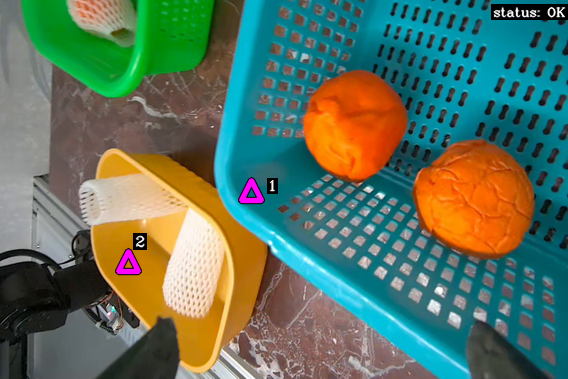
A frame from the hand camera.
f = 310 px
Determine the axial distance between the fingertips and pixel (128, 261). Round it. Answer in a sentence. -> I'd say 10 inches.
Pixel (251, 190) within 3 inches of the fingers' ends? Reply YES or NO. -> NO
